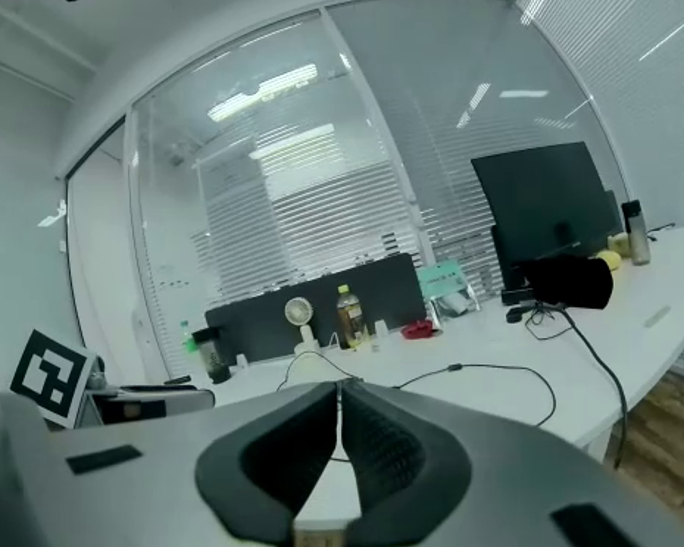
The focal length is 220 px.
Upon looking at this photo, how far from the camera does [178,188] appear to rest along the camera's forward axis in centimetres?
87.3

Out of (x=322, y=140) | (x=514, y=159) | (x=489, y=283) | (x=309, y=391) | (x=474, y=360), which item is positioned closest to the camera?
(x=309, y=391)

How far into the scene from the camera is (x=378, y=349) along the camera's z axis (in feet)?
2.03

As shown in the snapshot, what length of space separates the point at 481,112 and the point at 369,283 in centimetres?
86.4

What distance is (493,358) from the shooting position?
14.96 inches

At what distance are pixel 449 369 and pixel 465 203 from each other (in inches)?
24.10

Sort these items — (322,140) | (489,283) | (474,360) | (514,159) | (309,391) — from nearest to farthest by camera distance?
(309,391), (474,360), (514,159), (489,283), (322,140)

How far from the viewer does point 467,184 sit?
742mm

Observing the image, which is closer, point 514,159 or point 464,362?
point 464,362

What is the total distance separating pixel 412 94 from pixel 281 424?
3.578 ft

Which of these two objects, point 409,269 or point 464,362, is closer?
point 464,362

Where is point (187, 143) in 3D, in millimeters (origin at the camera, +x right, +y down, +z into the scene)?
(-752, -642, 860)

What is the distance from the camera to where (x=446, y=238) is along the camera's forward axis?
2.452 feet

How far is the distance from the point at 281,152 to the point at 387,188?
0.45 meters

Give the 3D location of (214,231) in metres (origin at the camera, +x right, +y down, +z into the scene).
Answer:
(-0.543, -0.179, 0.855)

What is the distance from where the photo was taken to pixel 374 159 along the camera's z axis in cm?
77.8

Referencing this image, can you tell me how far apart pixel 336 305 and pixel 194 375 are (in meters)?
0.67

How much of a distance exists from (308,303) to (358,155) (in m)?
0.58

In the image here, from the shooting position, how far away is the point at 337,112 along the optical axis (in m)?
0.79

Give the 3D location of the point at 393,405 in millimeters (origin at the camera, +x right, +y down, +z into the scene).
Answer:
(20, 50, 76)

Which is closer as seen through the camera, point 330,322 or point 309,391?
point 309,391

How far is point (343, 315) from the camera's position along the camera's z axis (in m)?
0.67

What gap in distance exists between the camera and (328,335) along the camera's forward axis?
0.73m
